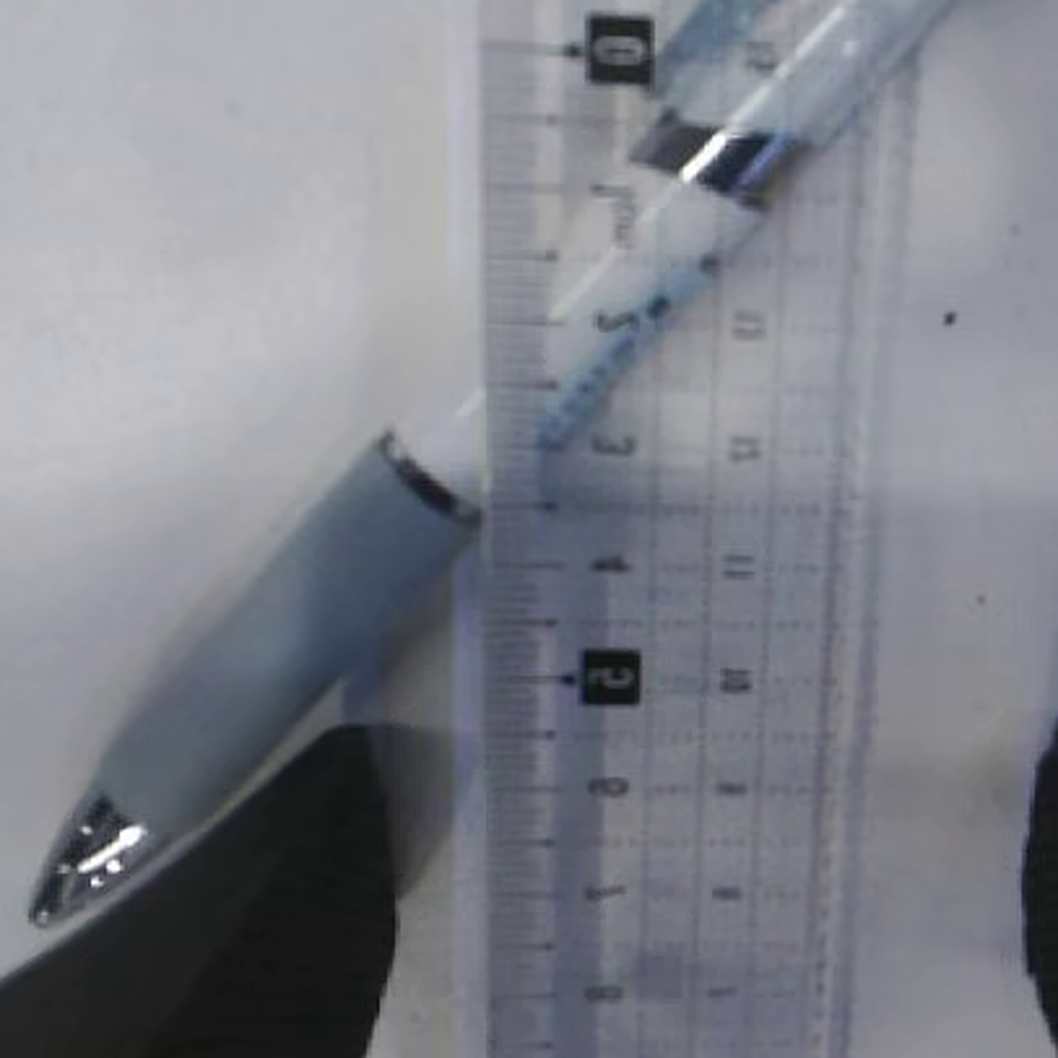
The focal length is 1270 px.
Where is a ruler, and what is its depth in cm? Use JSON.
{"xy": [679, 560], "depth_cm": 11.0}
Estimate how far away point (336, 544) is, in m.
0.107
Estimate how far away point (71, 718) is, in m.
0.118
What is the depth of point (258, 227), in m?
0.109
